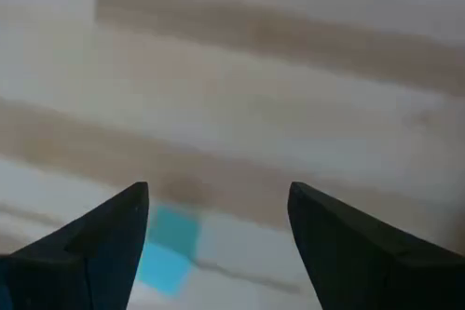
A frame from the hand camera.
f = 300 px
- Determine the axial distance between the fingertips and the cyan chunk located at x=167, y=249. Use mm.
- 37 millimeters
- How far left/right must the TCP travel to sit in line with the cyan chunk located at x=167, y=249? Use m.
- left 0.024 meters
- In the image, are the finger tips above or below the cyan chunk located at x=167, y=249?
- above
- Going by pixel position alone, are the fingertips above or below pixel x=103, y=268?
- above
